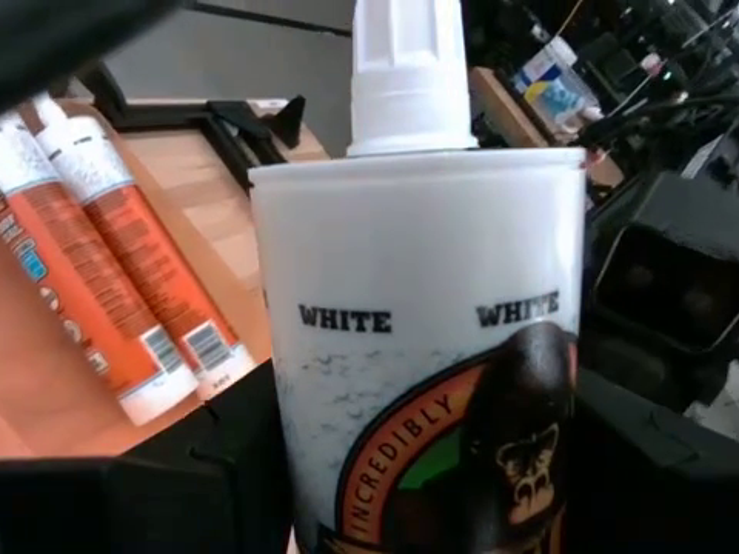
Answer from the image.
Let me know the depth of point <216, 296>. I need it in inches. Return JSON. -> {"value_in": 15.0}
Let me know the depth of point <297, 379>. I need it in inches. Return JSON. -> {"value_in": 2.8}
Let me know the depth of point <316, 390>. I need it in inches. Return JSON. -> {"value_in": 2.7}
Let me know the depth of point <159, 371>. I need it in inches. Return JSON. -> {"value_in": 12.4}
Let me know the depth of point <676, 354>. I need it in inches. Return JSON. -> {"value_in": 6.9}
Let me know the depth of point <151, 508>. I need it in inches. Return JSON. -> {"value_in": 1.8}
